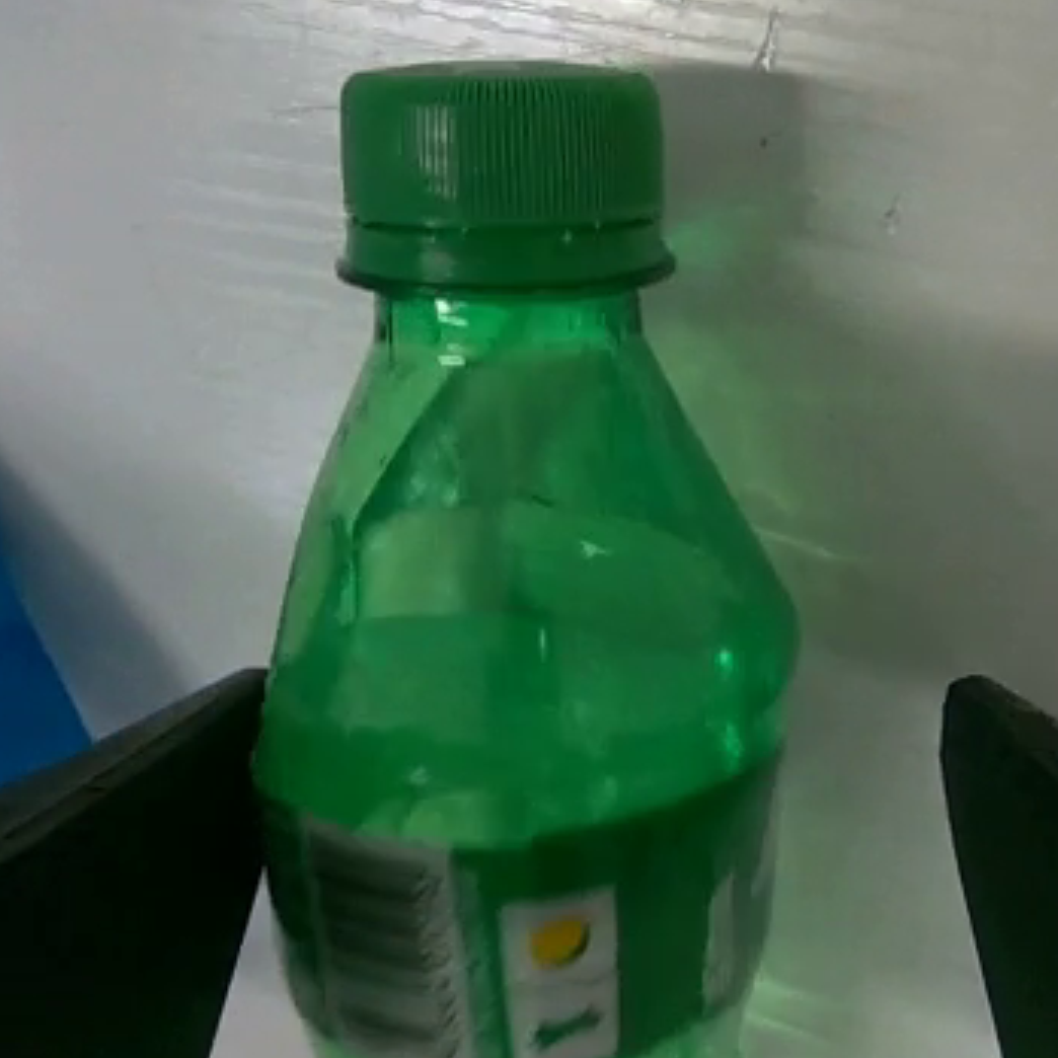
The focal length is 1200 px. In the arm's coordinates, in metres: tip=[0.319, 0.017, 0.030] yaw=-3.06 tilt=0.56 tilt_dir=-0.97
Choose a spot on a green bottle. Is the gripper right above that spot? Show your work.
Green bottle: pixel (524, 743)
Spot straight below the gripper: (610, 700)
Gap right in the picture ≈ 0.006 m, after correcting for the viewing angle (in raw pixels, the point is left of the landing spot)
Gap up in the picture ≈ 0.018 m, after correcting for the viewing angle (in raw pixels, the point is below the landing spot)
Picture right, in the arm's axes = (cos(yaw), sin(yaw)) = (cos(-3.06), sin(-3.06)) = (-0.997, -0.082)
Picture up, in the arm's axes = (-sin(yaw), cos(yaw)) = (0.082, -0.997)
Move = gap right × picture right + gap up × picture up = 0.006 × (-0.997, -0.082) + 0.018 × (0.082, -0.997) = (-0.005, -0.018) m
New position = tip + move = (0.319, 0.017) + (-0.005, -0.018) = (0.314, -0.001) m
Length of the move = √((-0.005)² + (-0.018)²) = 0.019 m
Lined up (within 0.02 m)? 0.019 < 0.02, so yes
